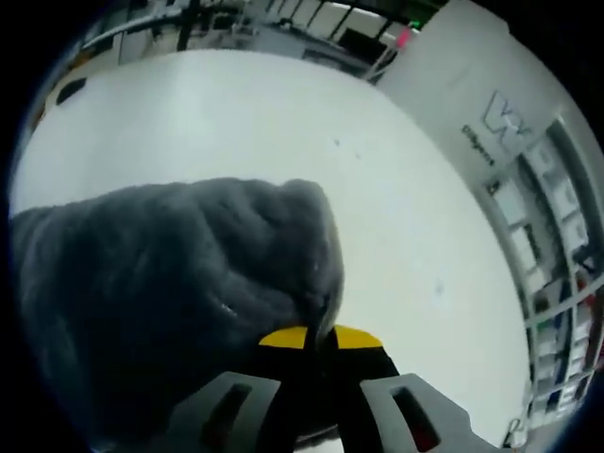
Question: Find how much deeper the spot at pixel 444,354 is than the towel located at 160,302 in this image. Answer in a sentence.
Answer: The depth offset of the spot at pixel 444,354 relative to the towel located at 160,302 is 8.7 cm.

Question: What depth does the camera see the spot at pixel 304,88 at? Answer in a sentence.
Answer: In camera coordinates, the spot at pixel 304,88 has a depth of 31.3 cm.

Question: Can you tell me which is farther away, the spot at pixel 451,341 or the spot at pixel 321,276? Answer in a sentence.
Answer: Comparing how far the spot at pixel 451,341 and the spot at pixel 321,276 are from the camera, the farther is the spot at pixel 451,341.

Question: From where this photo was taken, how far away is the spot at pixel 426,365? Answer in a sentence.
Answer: The range from the camera to the spot at pixel 426,365 is 14.5 cm.

